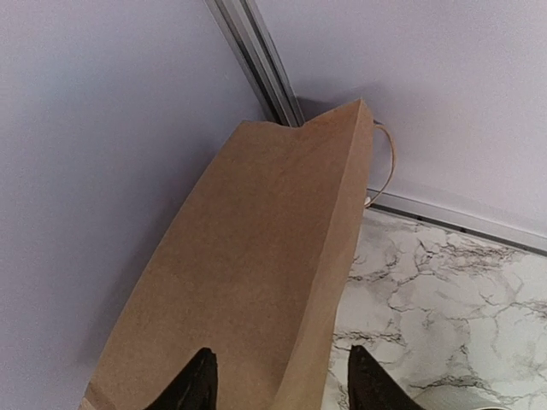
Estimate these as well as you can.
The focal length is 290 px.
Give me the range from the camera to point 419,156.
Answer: Depth: 0.317 m.
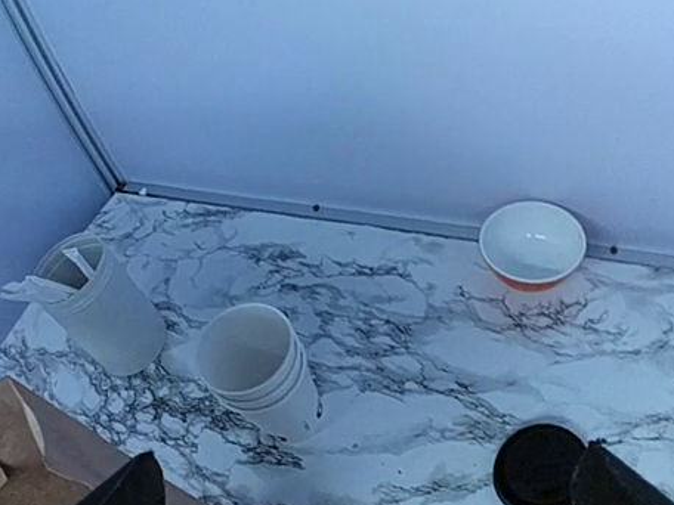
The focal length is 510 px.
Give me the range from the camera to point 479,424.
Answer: Depth: 0.462 m.
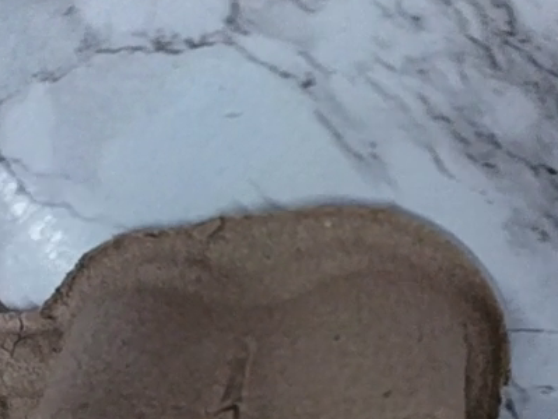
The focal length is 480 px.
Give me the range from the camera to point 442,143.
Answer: Depth: 0.095 m.
